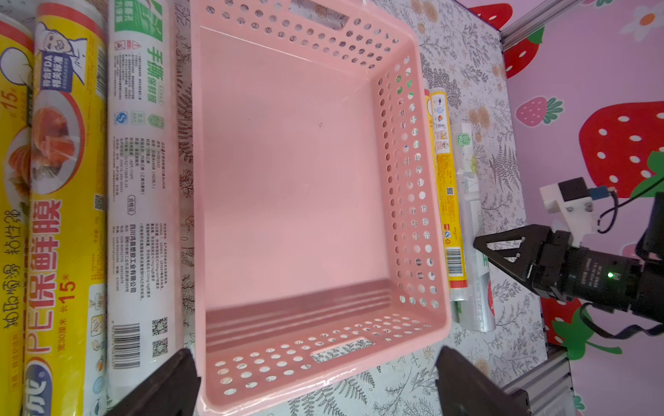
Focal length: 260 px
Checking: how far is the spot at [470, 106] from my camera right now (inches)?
I'd estimate 20.5 in.
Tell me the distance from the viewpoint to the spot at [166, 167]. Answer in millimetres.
196 mm.
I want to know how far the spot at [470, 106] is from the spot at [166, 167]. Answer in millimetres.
approx 541 mm
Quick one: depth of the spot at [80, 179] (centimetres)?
The depth is 17.4 cm.
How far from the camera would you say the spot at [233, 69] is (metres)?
Roughly 0.278 m from the viewpoint.
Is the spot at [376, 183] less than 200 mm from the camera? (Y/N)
N
